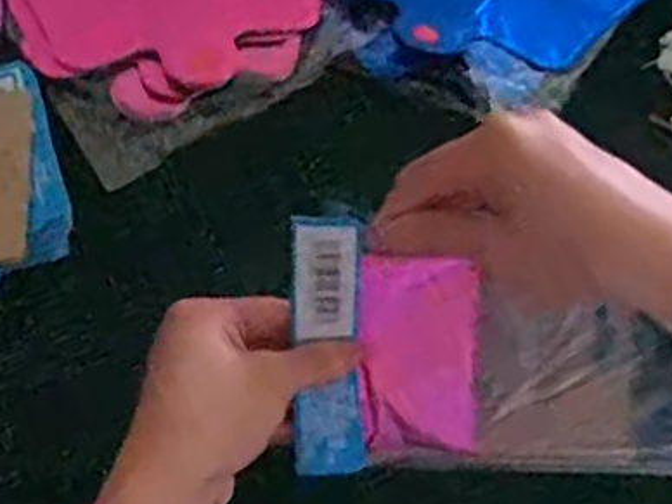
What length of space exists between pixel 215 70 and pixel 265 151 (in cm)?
5.6

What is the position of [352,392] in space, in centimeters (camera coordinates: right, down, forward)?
(0.7, 6.2, 43.1)

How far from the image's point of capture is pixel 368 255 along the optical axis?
42.0 centimetres

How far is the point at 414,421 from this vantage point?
43.3 centimetres

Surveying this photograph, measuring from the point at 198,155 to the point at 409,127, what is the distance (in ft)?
0.407

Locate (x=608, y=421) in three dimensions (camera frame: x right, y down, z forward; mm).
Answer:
(117, 73, 436)

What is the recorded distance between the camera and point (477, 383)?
0.430 m

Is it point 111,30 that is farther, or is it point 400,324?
point 111,30

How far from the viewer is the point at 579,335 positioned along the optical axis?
426mm

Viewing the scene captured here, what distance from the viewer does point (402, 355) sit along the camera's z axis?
16.95 inches

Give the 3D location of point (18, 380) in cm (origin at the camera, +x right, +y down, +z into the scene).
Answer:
(-16.4, 6.6, 48.8)

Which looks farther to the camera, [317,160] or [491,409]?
[317,160]

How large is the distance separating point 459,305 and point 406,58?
0.202 metres

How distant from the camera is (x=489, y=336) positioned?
0.426 meters

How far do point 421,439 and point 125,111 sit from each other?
0.255 m

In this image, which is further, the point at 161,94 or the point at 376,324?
the point at 161,94

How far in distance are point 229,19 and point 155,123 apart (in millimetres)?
81

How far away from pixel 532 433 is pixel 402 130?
0.205 m

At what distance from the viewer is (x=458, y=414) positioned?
432mm

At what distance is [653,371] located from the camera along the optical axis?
1.415ft

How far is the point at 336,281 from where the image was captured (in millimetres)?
422
